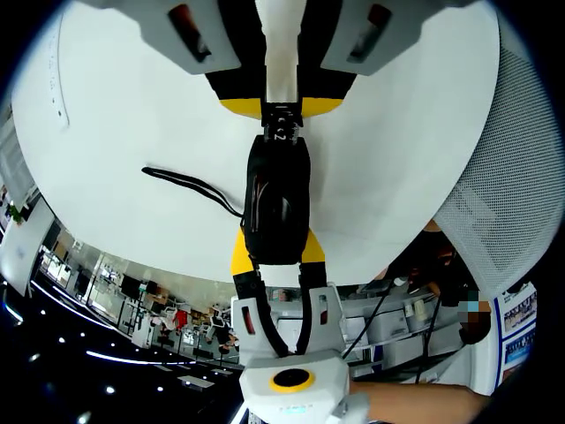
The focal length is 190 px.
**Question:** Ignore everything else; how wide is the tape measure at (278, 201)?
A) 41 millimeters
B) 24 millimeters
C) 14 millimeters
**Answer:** A

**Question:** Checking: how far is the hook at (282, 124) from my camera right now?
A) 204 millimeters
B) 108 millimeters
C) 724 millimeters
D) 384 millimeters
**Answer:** B

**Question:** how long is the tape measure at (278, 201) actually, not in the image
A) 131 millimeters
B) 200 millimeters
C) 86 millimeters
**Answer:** C

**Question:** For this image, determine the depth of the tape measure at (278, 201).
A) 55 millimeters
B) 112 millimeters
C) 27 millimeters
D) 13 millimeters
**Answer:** B

